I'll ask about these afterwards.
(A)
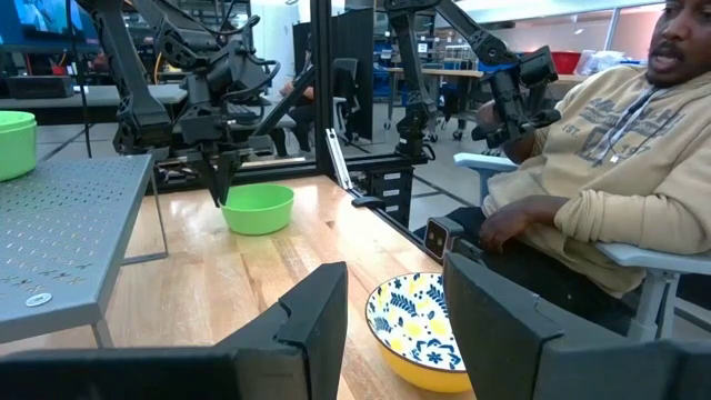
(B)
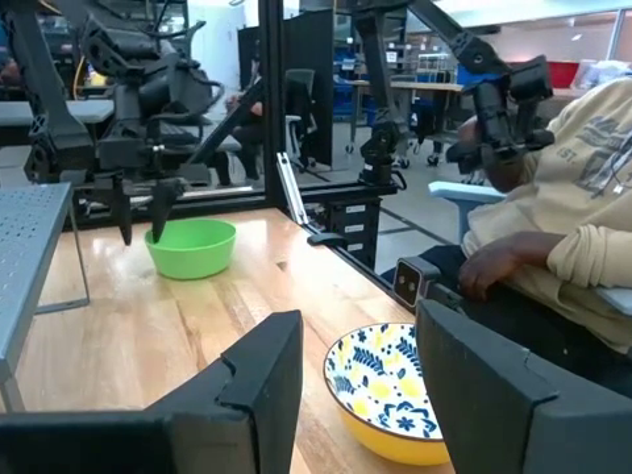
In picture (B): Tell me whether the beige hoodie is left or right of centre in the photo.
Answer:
Right
